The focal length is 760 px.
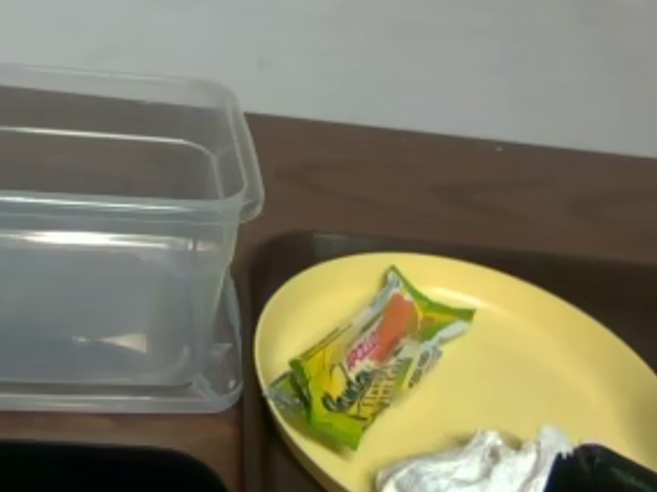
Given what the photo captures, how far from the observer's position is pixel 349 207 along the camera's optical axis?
1.665ft

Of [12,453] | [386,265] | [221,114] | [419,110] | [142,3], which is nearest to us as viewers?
[12,453]

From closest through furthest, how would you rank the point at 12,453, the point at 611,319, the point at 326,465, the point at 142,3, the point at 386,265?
the point at 12,453
the point at 326,465
the point at 386,265
the point at 611,319
the point at 142,3

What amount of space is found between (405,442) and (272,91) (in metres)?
0.347

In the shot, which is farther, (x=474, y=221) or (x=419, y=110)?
(x=419, y=110)

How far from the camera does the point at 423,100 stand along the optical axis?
0.624 meters

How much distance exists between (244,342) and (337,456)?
78mm

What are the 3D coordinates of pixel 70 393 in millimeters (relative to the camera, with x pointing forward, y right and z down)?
(312, -111, 64)

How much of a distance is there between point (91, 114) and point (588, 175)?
0.402 meters

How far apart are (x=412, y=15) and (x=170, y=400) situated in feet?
1.249

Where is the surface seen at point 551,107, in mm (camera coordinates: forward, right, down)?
(641, 173, -111)

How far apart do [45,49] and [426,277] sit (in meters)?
0.348

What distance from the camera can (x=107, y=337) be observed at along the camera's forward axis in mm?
310

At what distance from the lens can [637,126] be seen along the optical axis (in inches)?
25.98

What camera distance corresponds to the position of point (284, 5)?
56.6 cm

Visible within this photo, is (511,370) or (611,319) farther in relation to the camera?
(611,319)

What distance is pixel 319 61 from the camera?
0.594 m

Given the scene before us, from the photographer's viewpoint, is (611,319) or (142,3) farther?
(142,3)

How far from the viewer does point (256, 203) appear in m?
0.283

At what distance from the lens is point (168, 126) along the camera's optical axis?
38.3 centimetres

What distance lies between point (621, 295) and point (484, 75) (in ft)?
0.730

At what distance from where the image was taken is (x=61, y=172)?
0.391m

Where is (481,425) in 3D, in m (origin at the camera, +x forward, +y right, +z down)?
(0.353, 0.065, 0.079)
